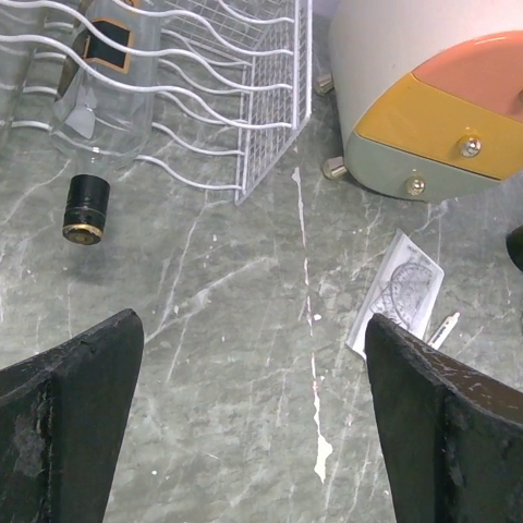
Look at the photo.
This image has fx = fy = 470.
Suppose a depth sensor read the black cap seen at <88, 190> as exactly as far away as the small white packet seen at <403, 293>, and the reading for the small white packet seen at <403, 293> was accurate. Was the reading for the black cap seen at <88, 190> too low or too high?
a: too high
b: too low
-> a: too high
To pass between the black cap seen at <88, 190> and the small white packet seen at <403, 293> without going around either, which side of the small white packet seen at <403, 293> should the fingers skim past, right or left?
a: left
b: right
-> a: left
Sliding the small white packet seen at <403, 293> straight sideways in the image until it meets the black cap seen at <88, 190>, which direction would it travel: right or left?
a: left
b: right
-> a: left
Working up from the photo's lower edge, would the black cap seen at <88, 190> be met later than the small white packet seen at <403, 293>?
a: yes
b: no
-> a: yes
